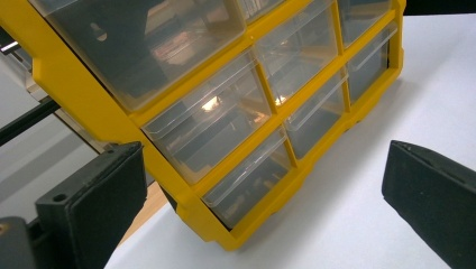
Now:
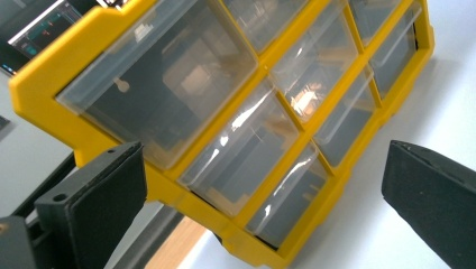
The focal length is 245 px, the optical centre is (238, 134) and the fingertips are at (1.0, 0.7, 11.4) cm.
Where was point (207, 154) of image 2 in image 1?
[175, 109]
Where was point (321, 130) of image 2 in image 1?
[293, 117]
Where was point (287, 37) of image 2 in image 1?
[278, 14]
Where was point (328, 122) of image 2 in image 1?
[300, 111]
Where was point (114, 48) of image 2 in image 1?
out of view
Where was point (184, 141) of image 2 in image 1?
[154, 91]
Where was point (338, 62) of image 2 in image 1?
[318, 59]
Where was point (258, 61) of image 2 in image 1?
[246, 28]
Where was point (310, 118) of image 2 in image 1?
[284, 103]
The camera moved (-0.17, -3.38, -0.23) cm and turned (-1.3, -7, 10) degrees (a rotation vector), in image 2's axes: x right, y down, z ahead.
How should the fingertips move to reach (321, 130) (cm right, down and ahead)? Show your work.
Match in image 1: (293, 117)
Lens distortion: small
With the camera's turn undone = (293, 117) rotated by (1.3, 7, -10) degrees = (321, 98)
Parallax in y = 98 − 130 = -32 px
Pixels from centre = 98 − 134 = -36 px
Depth = (focal length × move down − pixels from centre × move ahead) ÷ parallax = (245 × (-3.38) − (-36) × (-0.23)) ÷ (-32) = (-828.1 − 8.28) ÷ (-32) = -836.38 ÷ (-32) = 26.1 cm
Right of the camera = (x − centre x) × depth ÷ focal length = (321 − 238) × 26.1 ÷ 245 = 8.8 cm
Down from the camera = (y − centre y) × depth ÷ focal length = (130 − 134) × 26.1 ÷ 245 = -0.4 cm
From the fingertips = (right, down, depth) − fingertips = (8.8, -0.4, 26.1) − (1.0, 0.7, 11.4) = (7.8, -1.1, 14.7) cm
Between the fingers? no
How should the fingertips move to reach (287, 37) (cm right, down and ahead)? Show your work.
Match in image 1: (278, 14)
Lens distortion: small
With the camera's turn undone = (278, 14) rotated by (1.3, 7, -10) degrees = (287, -4)
Parallax in y = -4 − 37 = -41 px
Pixels from centre = -4 − 134 = -138 px
Depth = (focal length × move down − pixels from centre × move ahead) ÷ parallax = (245 × (-3.38) − (-138) × (-0.23)) ÷ (-41) = (-828.1 − 31.74) ÷ (-41) = -859.84 ÷ (-41) = 21.0 cm
Right of the camera = (x − centre x) × depth ÷ focal length = (287 − 238) × 21.0 ÷ 245 = 4.2 cm
Down from the camera = (y − centre y) × depth ÷ focal length = (37 − 134) × 21.0 ÷ 245 = -8.3 cm
From the fingertips = (right, down, depth) − fingertips = (4.2, -8.3, 21.0) − (1.0, 0.7, 11.4) = (3.2, -9.0, 9.6) cm
Between the fingers? no
